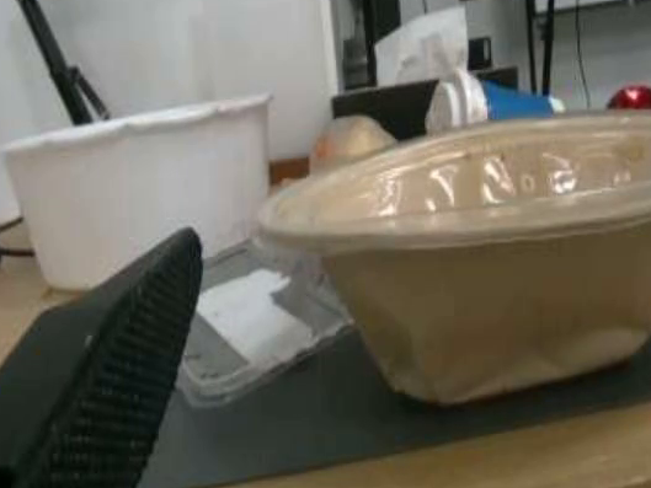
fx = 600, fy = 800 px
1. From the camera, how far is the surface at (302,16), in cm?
approx. 77.3 cm
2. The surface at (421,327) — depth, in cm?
approx. 21.0 cm
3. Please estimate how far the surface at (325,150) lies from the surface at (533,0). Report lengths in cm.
approx. 226.9 cm
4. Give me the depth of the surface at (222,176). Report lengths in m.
approx. 0.479 m
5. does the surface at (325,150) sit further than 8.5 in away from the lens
yes
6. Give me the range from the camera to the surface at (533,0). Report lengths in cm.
approx. 247.8 cm
